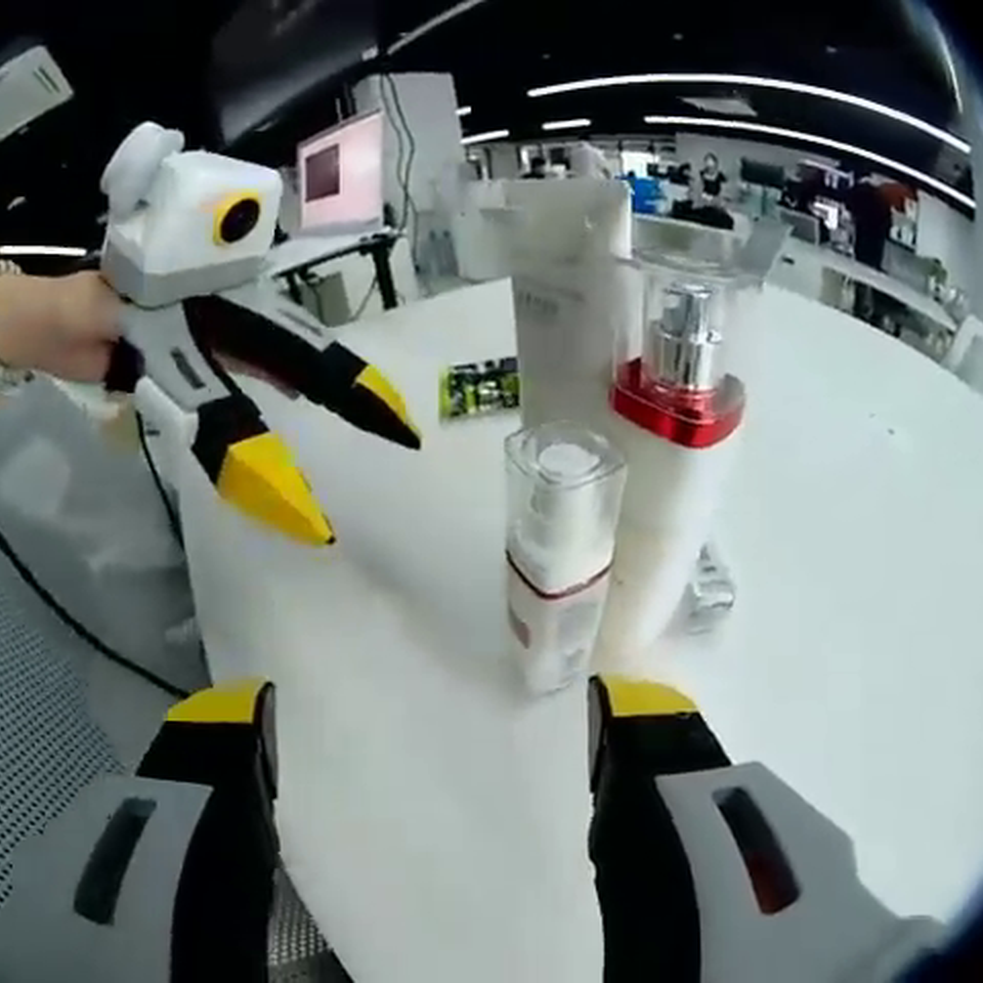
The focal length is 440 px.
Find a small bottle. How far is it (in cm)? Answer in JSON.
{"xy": [562, 558], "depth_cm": 11.5}
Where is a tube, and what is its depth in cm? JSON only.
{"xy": [572, 308], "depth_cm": 12.9}
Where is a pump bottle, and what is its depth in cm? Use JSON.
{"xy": [674, 472], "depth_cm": 11.2}
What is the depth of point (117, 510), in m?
0.29
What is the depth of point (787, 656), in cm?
15.3
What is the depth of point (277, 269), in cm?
59.3
